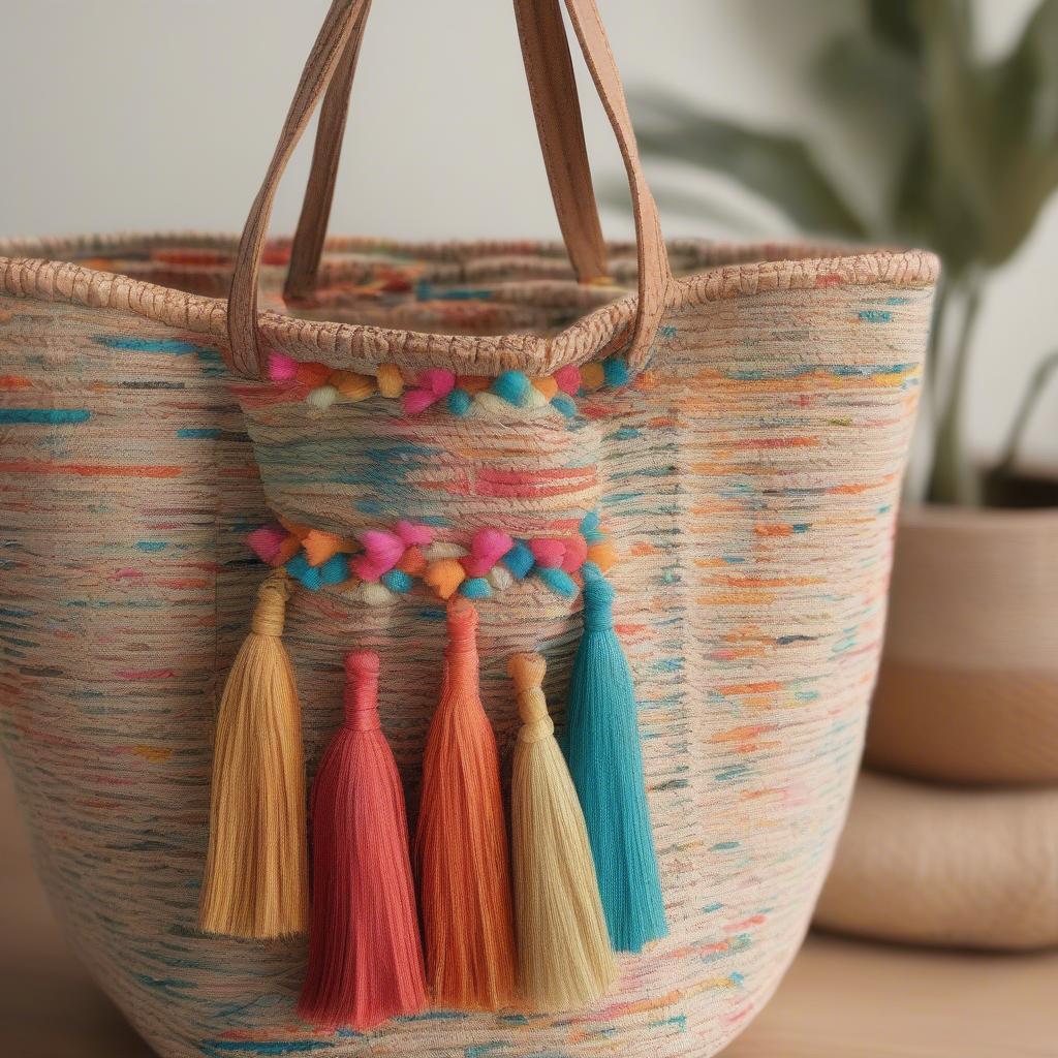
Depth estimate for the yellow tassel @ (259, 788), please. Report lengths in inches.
26.0
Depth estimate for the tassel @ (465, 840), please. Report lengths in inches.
25.9
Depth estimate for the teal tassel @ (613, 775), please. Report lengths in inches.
26.2
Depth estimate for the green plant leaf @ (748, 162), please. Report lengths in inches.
38.5
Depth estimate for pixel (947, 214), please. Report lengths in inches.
38.1
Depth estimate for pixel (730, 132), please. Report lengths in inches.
38.1
